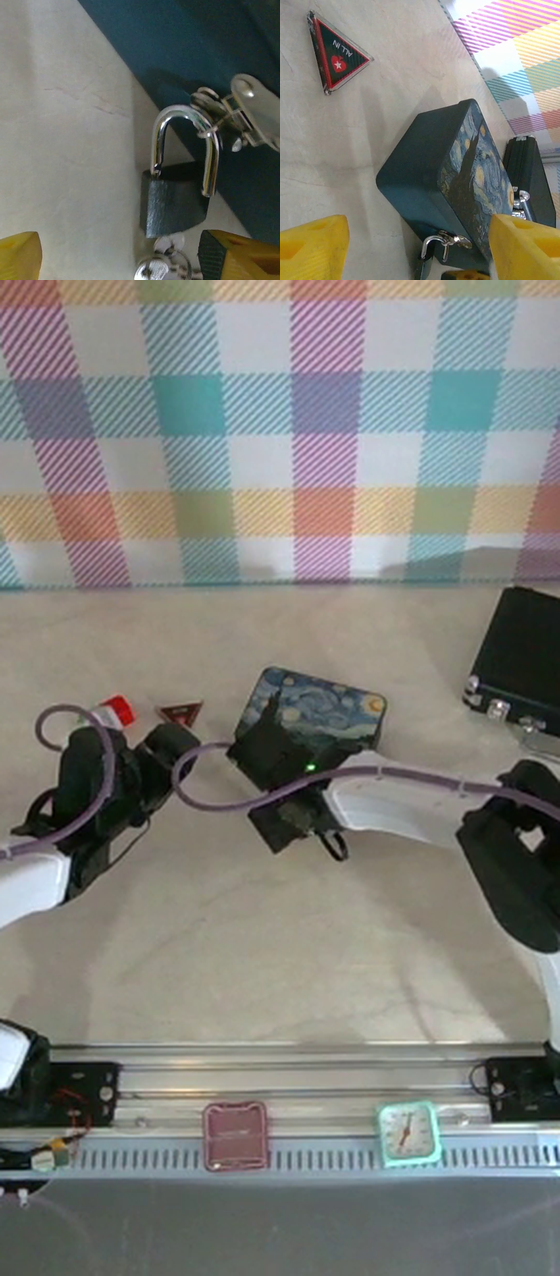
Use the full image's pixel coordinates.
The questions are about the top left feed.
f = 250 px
Judging by the wrist camera, the tool tip reaches alignment with the tin at (x=221, y=62) by moving up.
For the fingers to line up with the padlock at (x=175, y=204), the hand should shift 2.2 centimeters to the right.
I need to move sideways to line up with the tin at (x=221, y=62), and the move is 2.4 centimeters to the right.
The approach depth from the fingertips to the padlock at (x=175, y=204) is about 1.4 centimeters.
